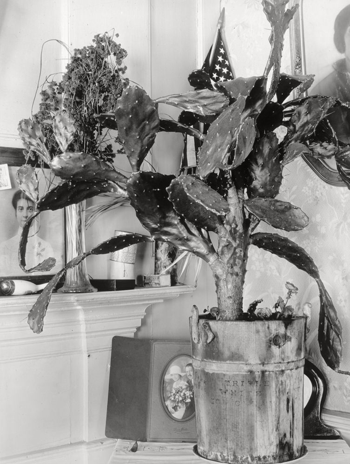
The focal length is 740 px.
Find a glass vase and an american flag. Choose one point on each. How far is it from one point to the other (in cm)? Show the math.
Glass vase: pixel (75, 250), depth: about 187.8 cm
American flag: pixel (216, 74), depth: about 212.8 cm
Gap in the image plane: about 62.2 cm
Depth gap = 212.8 - 187.8 = 25.0 cm
Straight-line distance = sqrt(gap in the image plane^2 + depth gap^2) = sqrt(62.2^2 + 25.0^2) = 67.0 cm
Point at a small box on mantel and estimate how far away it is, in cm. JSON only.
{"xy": [157, 280], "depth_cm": 201.6}
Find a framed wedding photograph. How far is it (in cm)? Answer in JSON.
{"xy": [151, 391], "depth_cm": 188.5}
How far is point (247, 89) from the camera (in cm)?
149.2
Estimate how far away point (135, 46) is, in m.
2.078
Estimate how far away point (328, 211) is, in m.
1.869
